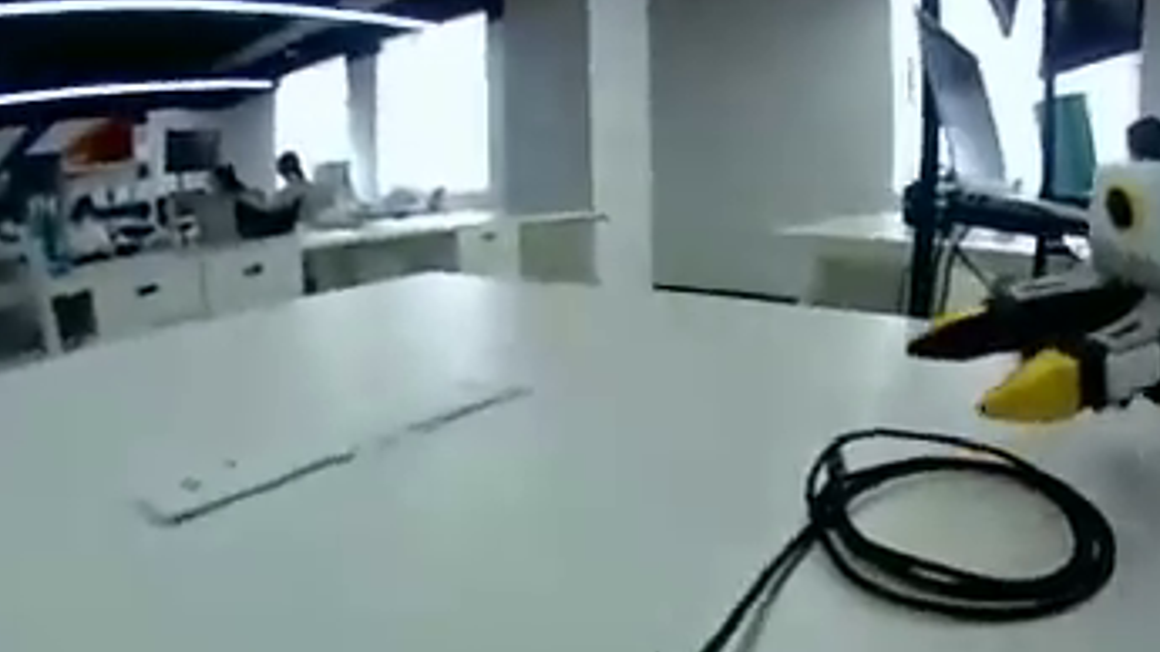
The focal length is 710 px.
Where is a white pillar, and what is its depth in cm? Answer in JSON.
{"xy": [573, 115], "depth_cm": 436.1}
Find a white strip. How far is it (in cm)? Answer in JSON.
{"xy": [92, 1], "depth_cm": 321.5}
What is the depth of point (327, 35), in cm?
561.8
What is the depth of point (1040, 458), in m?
0.379
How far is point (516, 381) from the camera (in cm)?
56.4
